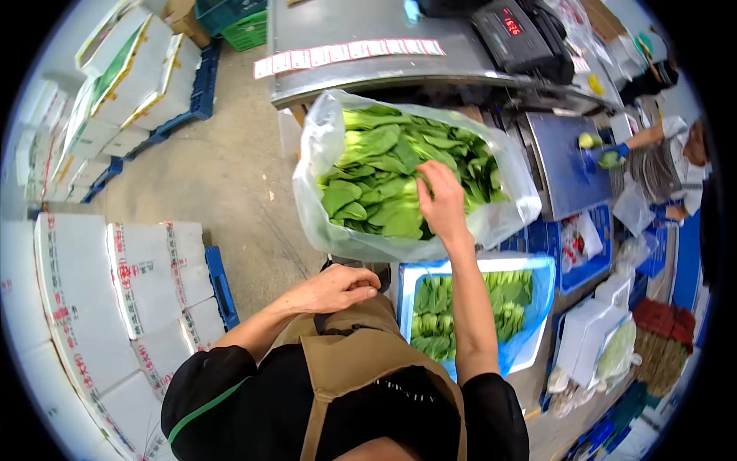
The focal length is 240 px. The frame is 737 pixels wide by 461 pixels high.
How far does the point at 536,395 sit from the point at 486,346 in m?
2.298

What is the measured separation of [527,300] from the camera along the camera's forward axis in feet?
2.470

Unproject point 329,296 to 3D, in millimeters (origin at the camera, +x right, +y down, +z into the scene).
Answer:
(-40, 87, 315)

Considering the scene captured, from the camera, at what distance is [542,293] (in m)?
0.684

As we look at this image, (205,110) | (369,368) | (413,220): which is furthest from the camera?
(205,110)

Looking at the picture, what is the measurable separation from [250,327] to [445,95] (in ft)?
4.176

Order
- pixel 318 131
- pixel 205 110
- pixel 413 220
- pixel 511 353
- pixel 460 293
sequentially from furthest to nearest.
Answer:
pixel 205 110, pixel 511 353, pixel 413 220, pixel 460 293, pixel 318 131

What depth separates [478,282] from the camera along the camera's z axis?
1.091 feet

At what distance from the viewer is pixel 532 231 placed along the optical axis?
1.264 meters

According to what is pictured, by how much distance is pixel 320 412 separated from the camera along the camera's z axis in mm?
160

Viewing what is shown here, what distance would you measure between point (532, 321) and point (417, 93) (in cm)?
121.0

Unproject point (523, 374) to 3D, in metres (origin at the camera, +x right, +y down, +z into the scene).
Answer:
(1.395, 1.195, 1.366)

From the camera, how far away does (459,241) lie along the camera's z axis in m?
0.331

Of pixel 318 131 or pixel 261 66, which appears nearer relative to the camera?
pixel 318 131

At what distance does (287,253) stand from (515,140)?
4.392 feet

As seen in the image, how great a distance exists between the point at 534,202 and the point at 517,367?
0.733 metres

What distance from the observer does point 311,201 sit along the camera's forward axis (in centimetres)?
37.1

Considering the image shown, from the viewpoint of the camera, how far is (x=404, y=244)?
0.436 metres

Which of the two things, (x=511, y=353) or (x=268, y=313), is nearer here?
(x=268, y=313)

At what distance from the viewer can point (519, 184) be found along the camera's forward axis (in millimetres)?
331

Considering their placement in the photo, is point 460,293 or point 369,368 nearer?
point 369,368

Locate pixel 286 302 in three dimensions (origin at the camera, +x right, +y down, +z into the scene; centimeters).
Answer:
(-10.0, 9.5, 30.6)

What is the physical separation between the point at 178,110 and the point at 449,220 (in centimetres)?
179.6
